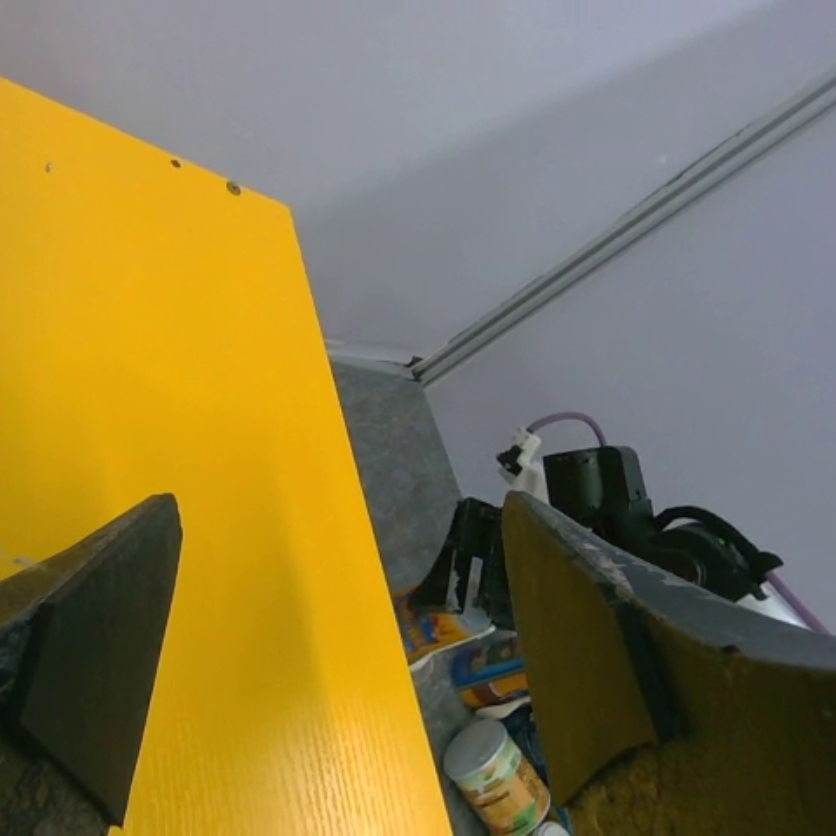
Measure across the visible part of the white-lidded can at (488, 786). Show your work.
True size: about 7.0 cm
Opposite edges: (469, 801), (525, 760)
Size in pixels = sqrt((525 - 469)^2 + (801 - 760)^2) = 69 px
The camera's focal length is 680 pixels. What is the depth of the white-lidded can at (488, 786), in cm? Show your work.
Distance from the camera = focal length * true size / size in pixels = 680 * 7.0 / 69 = 69.0 cm
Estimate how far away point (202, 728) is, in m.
0.191
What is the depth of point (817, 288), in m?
0.738
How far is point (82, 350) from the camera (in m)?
0.226
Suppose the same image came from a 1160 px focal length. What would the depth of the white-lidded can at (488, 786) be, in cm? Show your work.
Distance from the camera = focal length * true size / size in pixels = 1160 * 7.0 / 69 = 117.7 cm
